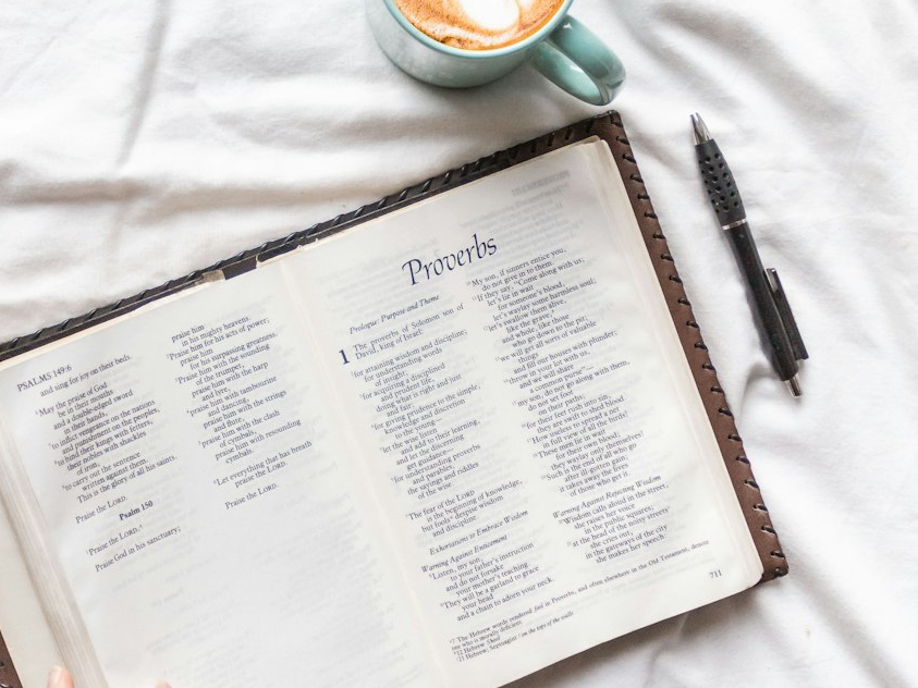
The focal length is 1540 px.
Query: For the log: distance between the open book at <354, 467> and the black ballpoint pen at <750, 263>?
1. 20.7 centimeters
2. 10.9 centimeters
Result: 1.
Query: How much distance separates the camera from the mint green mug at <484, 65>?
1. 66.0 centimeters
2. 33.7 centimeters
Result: 1.
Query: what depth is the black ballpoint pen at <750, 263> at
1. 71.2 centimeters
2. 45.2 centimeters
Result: 1.
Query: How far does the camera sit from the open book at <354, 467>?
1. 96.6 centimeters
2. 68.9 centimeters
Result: 2.
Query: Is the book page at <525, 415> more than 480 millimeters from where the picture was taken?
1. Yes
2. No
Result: 1.
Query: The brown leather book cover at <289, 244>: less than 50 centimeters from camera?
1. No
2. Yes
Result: 1.
